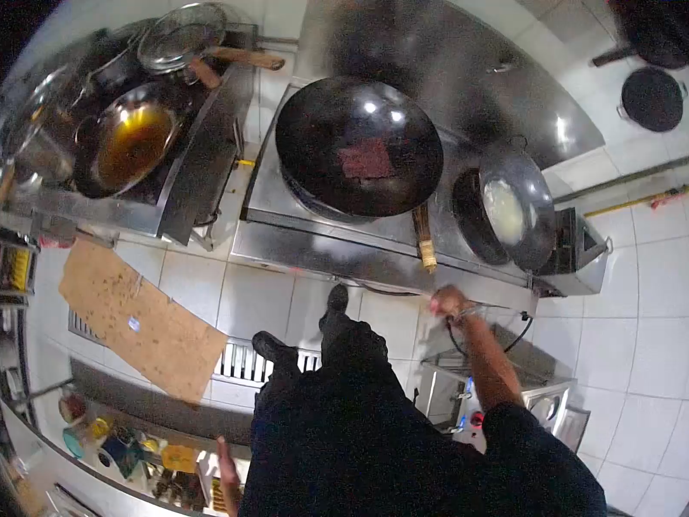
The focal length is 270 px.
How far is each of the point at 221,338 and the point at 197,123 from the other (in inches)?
48.24

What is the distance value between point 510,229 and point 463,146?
39.0cm

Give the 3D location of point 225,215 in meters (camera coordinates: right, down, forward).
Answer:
(-0.731, -0.272, 1.500)

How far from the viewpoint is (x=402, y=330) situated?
1654 millimetres

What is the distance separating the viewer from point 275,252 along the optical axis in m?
0.740

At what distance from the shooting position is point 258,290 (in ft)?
4.789

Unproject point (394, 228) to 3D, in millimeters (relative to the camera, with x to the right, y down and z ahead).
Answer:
(164, -99, 857)

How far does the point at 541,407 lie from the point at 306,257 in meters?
1.182

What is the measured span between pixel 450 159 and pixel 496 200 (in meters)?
0.245

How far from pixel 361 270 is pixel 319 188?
27.6cm

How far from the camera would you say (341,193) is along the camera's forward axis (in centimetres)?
74.2

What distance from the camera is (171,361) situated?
4.246 feet

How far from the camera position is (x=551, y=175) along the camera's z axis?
3.381 ft

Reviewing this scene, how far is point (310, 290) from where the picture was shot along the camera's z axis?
148.5 centimetres

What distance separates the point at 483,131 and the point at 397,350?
54.75 inches

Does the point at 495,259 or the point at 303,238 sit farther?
the point at 495,259

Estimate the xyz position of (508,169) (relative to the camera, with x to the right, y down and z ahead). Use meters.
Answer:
(0.701, -0.401, 0.936)

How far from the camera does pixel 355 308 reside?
1.551 m

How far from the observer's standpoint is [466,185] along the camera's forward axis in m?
0.925

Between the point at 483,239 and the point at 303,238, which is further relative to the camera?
the point at 483,239
